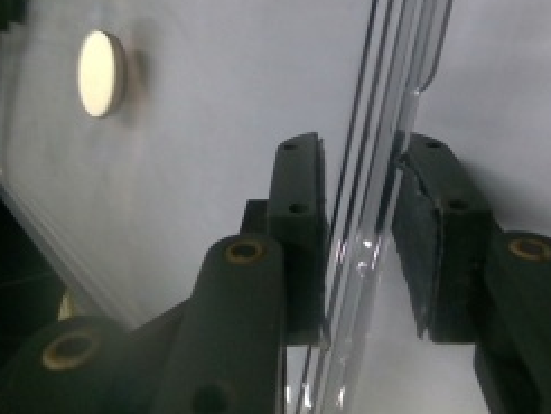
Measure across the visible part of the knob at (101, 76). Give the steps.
Physical span: about 3.6 cm
Edge pixels: (101, 32), (101, 117)
Apparent span = 117 - 32 = 85 px
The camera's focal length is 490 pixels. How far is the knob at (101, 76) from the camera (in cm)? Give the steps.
Depth = focal length * physical span / apparent span = 490 * 3.6 / 85 = 20.8 cm
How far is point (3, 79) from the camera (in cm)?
32.2
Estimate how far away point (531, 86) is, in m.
0.098
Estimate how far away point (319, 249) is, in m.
0.074
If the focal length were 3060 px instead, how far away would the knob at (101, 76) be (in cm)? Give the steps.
Depth = focal length * physical span / apparent span = 3060 * 3.6 / 85 = 129.6 cm
